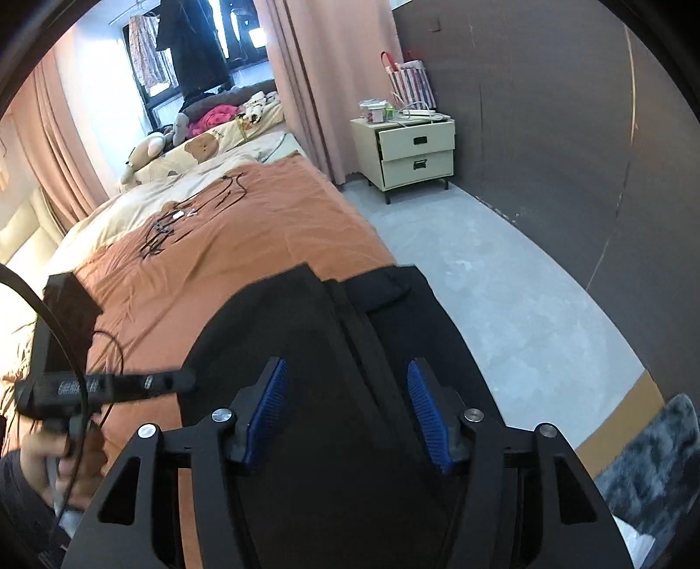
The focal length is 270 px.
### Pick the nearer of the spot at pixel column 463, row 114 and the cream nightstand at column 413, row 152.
The spot at pixel column 463, row 114

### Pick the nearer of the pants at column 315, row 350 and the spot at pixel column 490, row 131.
The pants at column 315, row 350

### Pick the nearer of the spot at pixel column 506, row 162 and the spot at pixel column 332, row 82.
The spot at pixel column 506, row 162

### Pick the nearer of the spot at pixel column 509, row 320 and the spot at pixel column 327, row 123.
The spot at pixel column 509, row 320

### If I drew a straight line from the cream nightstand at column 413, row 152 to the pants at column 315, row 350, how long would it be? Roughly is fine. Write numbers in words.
One thousand five hundred twenty-five millimetres

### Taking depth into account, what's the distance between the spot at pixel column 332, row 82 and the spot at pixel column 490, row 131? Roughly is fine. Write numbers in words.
Nine hundred ninety-two millimetres

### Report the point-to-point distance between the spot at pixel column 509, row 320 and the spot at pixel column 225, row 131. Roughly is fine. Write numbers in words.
One thousand nine hundred six millimetres

